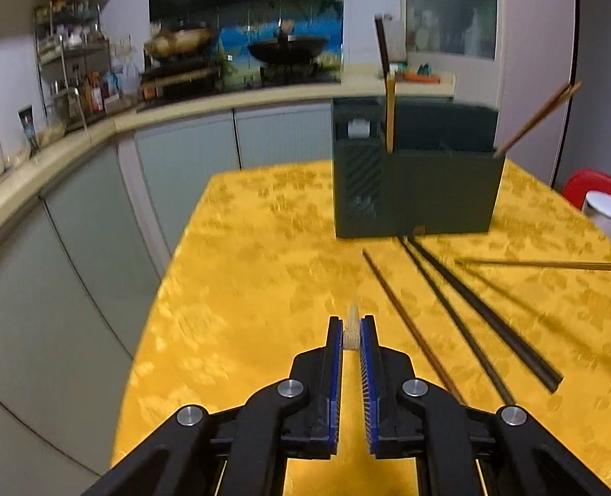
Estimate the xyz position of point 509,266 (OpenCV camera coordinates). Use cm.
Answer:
(24.0, 2.2, 32.1)

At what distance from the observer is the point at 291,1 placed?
3.783 feet

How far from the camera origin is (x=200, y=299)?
32.9 cm

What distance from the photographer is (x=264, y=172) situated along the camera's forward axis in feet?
1.98

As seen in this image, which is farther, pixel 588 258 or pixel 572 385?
pixel 588 258

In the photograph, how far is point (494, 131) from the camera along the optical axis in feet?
1.10

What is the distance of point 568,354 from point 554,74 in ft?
3.05

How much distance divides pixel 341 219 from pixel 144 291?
102.7cm

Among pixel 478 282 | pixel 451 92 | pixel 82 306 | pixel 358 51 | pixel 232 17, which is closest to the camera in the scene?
pixel 478 282

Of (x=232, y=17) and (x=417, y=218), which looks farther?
(x=232, y=17)

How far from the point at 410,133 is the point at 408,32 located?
1291mm

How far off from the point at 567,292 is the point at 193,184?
1.09 metres

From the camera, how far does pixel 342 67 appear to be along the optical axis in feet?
4.48

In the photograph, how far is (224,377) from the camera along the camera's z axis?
24.6cm

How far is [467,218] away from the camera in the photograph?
36.7 centimetres

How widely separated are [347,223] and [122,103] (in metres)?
1.22

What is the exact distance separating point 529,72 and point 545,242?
665 millimetres

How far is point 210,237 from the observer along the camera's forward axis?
0.43 meters

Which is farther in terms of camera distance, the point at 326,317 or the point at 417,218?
the point at 417,218

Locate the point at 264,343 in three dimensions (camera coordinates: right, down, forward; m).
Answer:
(-0.037, 0.085, 0.273)

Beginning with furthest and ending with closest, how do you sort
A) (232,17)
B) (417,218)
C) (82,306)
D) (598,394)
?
(232,17)
(82,306)
(417,218)
(598,394)

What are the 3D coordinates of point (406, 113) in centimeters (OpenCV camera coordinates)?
(11.4, -15.7, 33.4)

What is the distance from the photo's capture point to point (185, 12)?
1.03 meters
